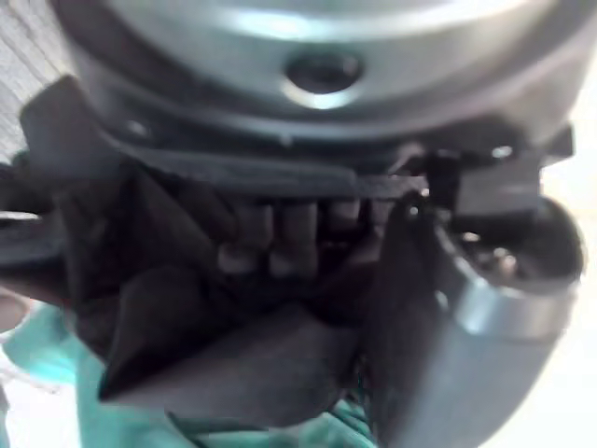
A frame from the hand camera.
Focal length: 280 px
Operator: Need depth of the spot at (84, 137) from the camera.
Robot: 11.6 centimetres
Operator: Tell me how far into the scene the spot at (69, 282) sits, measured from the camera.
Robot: 10.3 centimetres
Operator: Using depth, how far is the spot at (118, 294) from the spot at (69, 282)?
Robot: 1.8 centimetres
